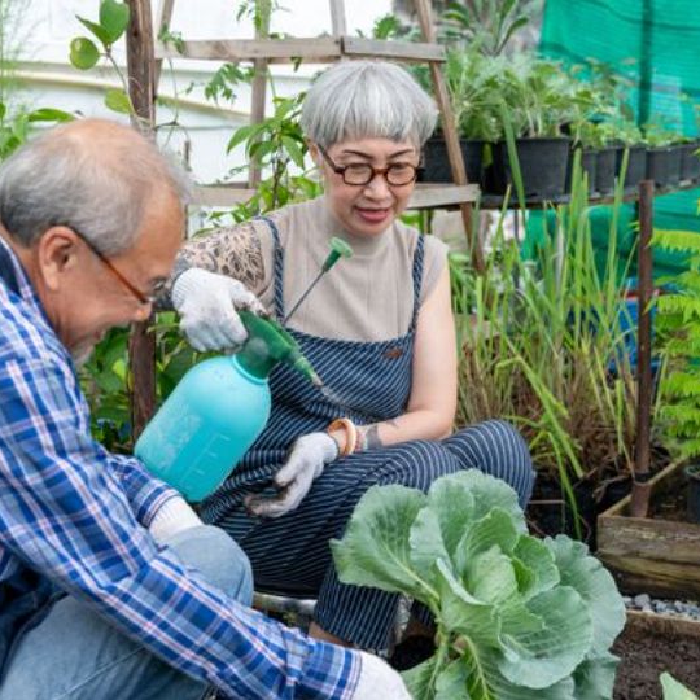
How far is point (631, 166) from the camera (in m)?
5.469
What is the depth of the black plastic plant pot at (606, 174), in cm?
528.9
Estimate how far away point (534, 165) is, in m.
4.812
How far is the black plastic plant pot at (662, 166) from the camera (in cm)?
561.7
